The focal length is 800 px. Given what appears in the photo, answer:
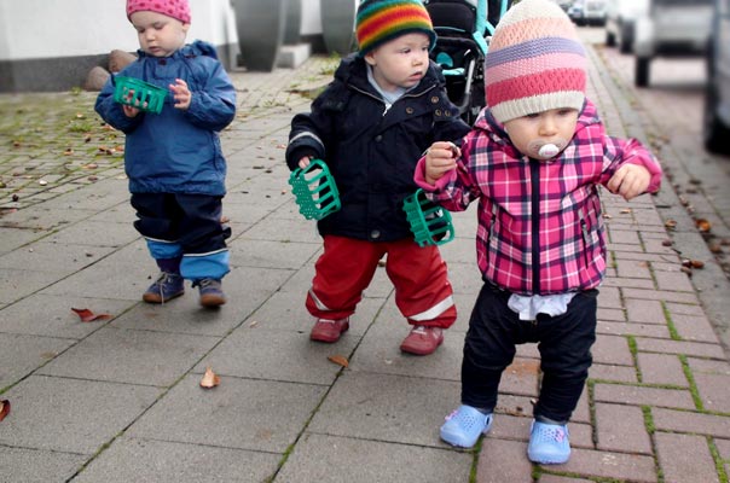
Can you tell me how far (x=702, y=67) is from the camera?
4.68 feet

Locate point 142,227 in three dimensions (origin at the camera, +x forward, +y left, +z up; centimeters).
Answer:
(396, 111, 7)

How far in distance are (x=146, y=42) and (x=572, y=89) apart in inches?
83.0

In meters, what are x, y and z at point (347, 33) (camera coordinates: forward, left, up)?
(16.47, 0.36, 4.30)

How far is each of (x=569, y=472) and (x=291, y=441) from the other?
3.05 ft

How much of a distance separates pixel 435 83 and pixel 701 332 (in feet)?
5.55

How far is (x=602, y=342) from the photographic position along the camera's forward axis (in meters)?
3.55

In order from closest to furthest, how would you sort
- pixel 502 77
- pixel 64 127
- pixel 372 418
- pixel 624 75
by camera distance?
pixel 624 75
pixel 502 77
pixel 372 418
pixel 64 127

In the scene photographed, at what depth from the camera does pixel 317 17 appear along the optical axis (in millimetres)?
17656

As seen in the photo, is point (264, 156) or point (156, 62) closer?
point (156, 62)

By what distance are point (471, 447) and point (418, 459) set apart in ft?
0.64

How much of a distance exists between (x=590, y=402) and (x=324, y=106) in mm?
1571

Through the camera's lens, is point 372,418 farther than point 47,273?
No

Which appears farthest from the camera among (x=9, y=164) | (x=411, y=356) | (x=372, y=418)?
(x=9, y=164)

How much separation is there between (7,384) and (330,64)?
12.7 meters

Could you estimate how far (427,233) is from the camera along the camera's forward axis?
3135mm

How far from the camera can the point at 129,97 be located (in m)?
3.46

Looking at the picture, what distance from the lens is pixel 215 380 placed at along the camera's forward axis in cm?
319

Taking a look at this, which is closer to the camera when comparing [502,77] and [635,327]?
[502,77]

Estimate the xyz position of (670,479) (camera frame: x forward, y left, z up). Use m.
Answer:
(2.51, -0.96, -0.75)

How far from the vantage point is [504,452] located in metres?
2.70

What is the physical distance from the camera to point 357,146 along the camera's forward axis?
327cm

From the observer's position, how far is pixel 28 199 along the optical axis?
615 centimetres
